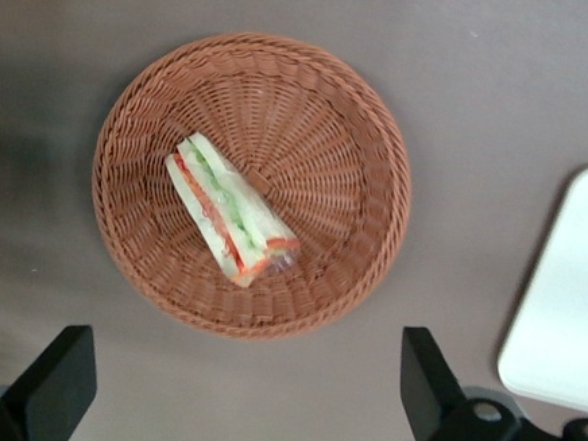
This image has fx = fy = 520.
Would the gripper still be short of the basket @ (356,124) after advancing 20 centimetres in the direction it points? yes
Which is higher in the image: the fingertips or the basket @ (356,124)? the basket @ (356,124)
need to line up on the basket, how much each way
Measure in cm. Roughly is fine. right: 8 centimetres; up: 4 centimetres
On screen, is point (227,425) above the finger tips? no
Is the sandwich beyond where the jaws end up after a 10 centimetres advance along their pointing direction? yes
